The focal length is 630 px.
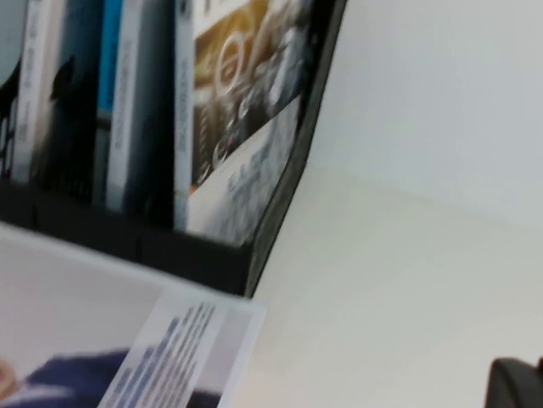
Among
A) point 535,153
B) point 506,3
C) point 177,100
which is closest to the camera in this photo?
point 177,100

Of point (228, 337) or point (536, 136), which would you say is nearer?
point (228, 337)

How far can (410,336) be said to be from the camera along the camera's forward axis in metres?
0.526

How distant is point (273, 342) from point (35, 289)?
18.3 cm

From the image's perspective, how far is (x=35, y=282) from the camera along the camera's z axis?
0.450 m

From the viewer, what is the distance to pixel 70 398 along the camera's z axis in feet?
1.259

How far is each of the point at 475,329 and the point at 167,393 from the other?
11.30 inches

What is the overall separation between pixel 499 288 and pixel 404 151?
0.169 m

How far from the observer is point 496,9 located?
565 mm

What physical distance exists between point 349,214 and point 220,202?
7.38 inches

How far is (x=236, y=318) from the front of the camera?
452 mm

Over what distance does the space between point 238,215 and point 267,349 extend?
120 mm

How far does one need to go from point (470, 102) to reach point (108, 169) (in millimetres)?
351

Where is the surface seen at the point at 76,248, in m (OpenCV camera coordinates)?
(-0.148, 0.034, 0.480)

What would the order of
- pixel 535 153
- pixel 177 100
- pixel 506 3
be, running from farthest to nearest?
1. pixel 535 153
2. pixel 506 3
3. pixel 177 100

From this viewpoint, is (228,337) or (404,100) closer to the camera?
(228,337)

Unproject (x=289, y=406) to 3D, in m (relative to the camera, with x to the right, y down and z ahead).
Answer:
(0.013, 0.149, 0.456)

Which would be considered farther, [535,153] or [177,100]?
[535,153]

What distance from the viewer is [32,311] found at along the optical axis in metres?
0.431

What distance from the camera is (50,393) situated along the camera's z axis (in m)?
0.384

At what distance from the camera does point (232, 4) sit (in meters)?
0.428

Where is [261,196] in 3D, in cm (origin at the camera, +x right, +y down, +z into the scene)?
(-0.9, -0.7, 58.5)

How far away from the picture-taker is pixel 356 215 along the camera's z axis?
2.108 feet
